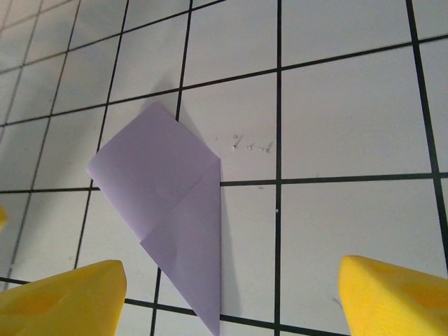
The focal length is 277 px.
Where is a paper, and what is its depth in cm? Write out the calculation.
Position in the image: (169, 211)
Edge pixels: (146, 251), (220, 191)
Apparent size = sqrt((220 - 146)^2 + (251 - 191)^2) = 95 px
Physical size: about 7.9 cm
Depth = focal length * physical size / apparent size = 277 * 7.9 / 95 = 23.0 cm
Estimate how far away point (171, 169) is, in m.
0.255
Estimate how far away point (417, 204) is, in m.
0.171
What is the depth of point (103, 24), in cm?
36.6
